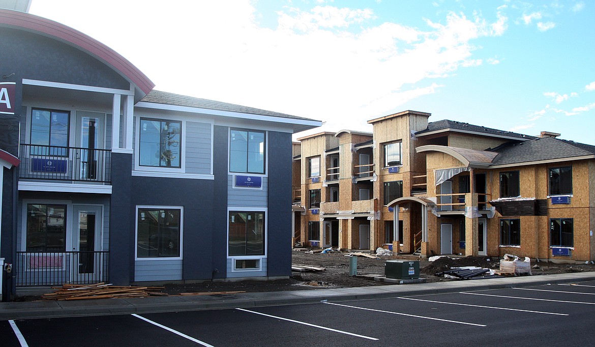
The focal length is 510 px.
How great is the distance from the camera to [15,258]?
49.5 feet

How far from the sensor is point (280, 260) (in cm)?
2081

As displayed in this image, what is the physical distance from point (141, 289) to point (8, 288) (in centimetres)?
362

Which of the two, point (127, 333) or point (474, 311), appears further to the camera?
point (474, 311)

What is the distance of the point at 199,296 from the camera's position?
16.0m

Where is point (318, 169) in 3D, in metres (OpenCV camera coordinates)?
(2.19, -0.40, 53.00)

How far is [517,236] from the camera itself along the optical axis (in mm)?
33750

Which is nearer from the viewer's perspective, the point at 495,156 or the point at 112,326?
the point at 112,326

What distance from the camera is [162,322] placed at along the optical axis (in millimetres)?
12008

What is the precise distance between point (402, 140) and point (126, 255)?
28563 millimetres

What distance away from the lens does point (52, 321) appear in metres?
11.9

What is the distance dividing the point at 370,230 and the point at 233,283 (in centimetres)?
2575

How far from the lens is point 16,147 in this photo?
596 inches

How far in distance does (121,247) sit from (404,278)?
1107 centimetres

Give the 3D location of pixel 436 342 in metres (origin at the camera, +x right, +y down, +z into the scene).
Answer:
(2.64, 3.21, 9.71)

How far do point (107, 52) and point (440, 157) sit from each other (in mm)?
26732

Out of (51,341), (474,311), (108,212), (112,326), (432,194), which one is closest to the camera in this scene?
(51,341)

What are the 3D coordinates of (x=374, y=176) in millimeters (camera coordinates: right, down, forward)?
(6578, 240, 43906)

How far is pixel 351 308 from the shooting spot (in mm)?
14672

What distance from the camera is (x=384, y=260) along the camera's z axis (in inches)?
1388

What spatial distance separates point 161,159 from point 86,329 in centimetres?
871

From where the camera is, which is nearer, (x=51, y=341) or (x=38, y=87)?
(x=51, y=341)

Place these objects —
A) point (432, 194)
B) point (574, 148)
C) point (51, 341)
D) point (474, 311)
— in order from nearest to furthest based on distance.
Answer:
point (51, 341), point (474, 311), point (574, 148), point (432, 194)
